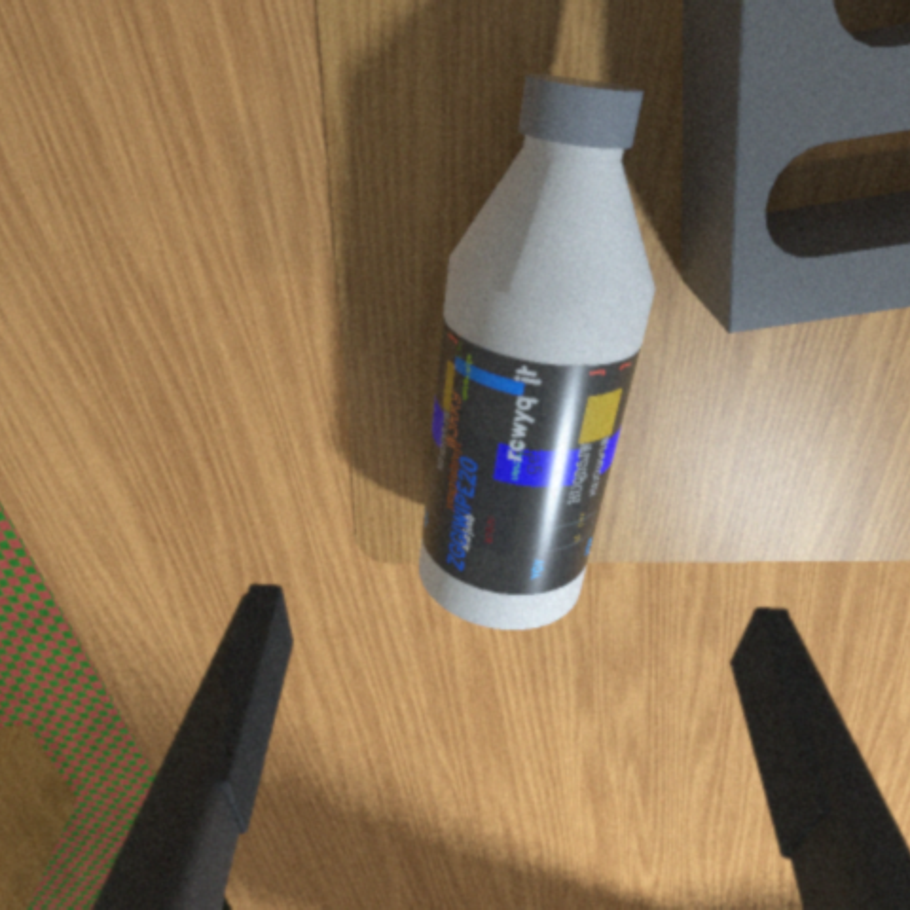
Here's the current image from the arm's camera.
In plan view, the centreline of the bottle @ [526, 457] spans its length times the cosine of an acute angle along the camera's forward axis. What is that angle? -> 7°.
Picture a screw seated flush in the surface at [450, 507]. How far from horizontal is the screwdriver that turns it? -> 40°.
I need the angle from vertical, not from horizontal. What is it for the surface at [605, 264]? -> 55°.
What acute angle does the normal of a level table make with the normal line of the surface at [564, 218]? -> 29°.
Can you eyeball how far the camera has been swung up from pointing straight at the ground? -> 31°.
